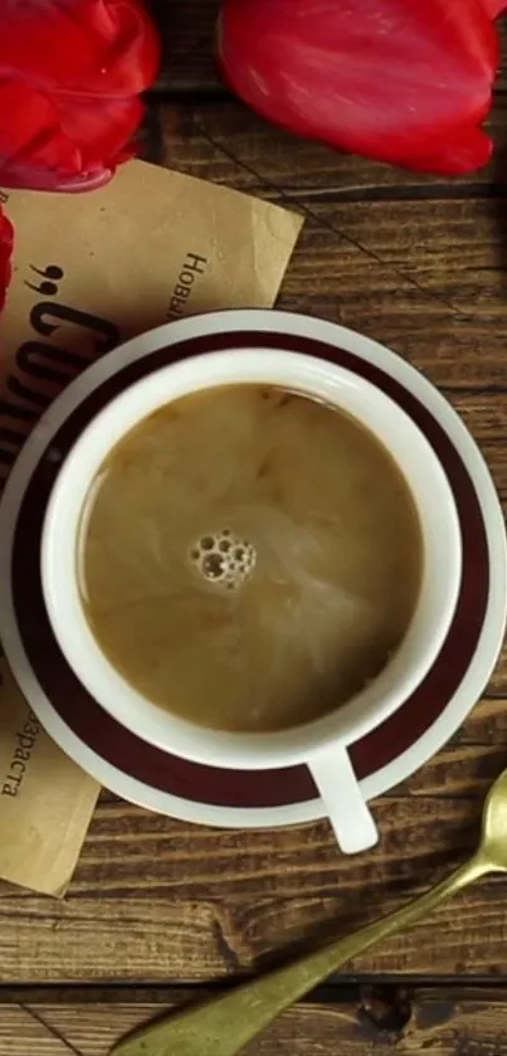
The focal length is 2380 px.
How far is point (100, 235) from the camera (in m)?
0.548
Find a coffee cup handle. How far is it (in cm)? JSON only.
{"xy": [344, 799], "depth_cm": 50.6}
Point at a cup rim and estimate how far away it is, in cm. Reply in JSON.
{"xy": [169, 723], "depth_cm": 51.7}
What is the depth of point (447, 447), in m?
0.533
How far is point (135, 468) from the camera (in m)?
0.528
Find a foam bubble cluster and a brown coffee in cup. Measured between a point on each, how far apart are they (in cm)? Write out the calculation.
Foam bubble cluster: pixel (223, 559), depth ~ 52.9 cm
Brown coffee in cup: pixel (249, 558), depth ~ 52.8 cm
Gap in the image plane ~ 0.6 cm
Depth gap = 52.9 - 52.8 = 0.1 cm
Total distance = sqrt(gap in the image plane**2 + depth gap**2) = sqrt(0.6**2 + 0.1**2) = 0.6 cm
